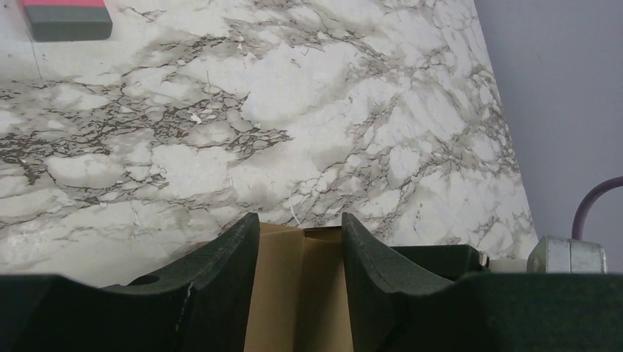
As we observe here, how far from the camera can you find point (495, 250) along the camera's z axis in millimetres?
521

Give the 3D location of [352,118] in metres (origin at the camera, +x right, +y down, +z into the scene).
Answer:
(0.043, -0.070, 0.365)

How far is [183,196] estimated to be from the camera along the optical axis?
9.26 inches

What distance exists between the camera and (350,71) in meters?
0.378

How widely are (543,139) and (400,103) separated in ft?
1.338

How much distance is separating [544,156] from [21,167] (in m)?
0.788

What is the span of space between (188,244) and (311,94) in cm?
19.1

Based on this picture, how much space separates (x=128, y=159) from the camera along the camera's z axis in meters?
0.217

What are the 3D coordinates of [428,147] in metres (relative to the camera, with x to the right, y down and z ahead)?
(0.163, -0.046, 0.452)

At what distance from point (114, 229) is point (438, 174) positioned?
0.398 m

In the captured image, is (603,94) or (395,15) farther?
(603,94)

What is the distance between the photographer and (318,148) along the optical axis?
0.325 metres

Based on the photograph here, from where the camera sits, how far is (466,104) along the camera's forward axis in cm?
55.3

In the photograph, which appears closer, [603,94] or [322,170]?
[322,170]

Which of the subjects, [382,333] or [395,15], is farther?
[395,15]

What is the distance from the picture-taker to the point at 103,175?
0.206 m

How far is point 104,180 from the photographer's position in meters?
0.206

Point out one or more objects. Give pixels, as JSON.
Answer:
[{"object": "paper box", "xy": [294, 293]}]
